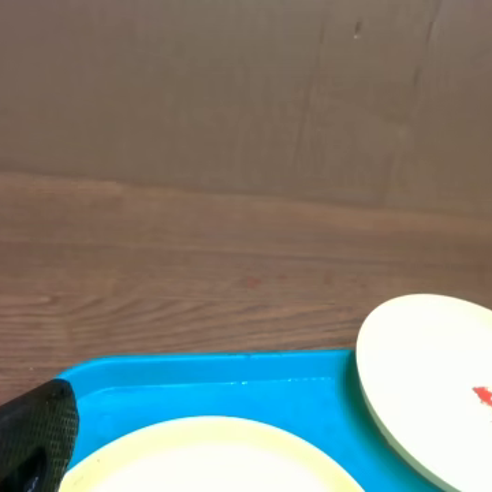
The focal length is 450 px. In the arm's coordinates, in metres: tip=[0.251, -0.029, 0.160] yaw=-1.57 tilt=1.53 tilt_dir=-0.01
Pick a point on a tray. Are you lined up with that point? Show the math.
Tray: pixel (293, 390)
Going straight down, the gripper lands: below the picture
Offset right in the picture ≈ 0.034 m
Offset up in the picture ≈ 0.166 m
Picture right, in the arm's axes = (cos(yaw), sin(yaw)) = (cos(-1.57), sin(-1.57)) = (0.001, -1.000)
Picture up, in the arm's axes = (-sin(yaw), cos(yaw)) = (1.000, 0.001)
Move = offset right · picture right + offset up · picture up = 0.034 · (0.001, -1.000) + 0.166 · (1.000, 0.001) = (0.166, -0.034) m
Target = tip + move = (0.251, -0.029) + (0.166, -0.034) = (0.417, -0.063) m
Distance to move = √(0.166² + (-0.034)²) = 0.169 m
Lined up (within 0.02 m)? 0.169 ≥ 0.02, so no
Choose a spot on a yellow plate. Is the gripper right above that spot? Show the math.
Yellow plate: pixel (447, 357)
Going straight down, the gripper lands: below the picture
Offset right in the picture ≈ 0.161 m
Offset up in the picture ≈ 0.211 m
Picture right, in the arm's axes = (cos(yaw), sin(yaw)) = (cos(-1.57), sin(-1.57)) = (0.001, -1.000)
Picture up, in the arm's axes = (-sin(yaw), cos(yaw)) = (1.000, 0.001)
Move = offset right · picture right + offset up · picture up = 0.161 · (0.001, -1.000) + 0.211 · (1.000, 0.001) = (0.211, -0.161) m
Target = tip + move = (0.251, -0.029) + (0.211, -0.161) = (0.462, -0.190) m
Distance to move = √(0.211² + (-0.161)²) = 0.265 m
Lined up (within 0.02 m)? 0.265 ≥ 0.02, so no
